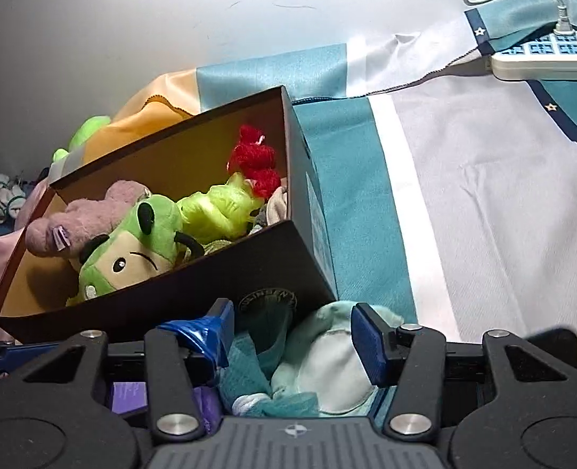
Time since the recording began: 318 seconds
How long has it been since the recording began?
It has been 318 seconds since the recording began.

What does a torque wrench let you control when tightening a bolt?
It lets you control how much turning force is applied to the bolt.

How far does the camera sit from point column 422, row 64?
494 millimeters

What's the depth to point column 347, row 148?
446 millimeters

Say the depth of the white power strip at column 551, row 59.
379 millimeters

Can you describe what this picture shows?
A dark-sided box of colourful soft toys sits on striped fabric, with more cloth items in front of it and black gripper parts along the bottom edge.

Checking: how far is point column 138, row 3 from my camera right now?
530 millimeters

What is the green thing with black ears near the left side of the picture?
It is a plush toy with a face like a panda's.

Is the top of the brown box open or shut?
The top of the box is open.

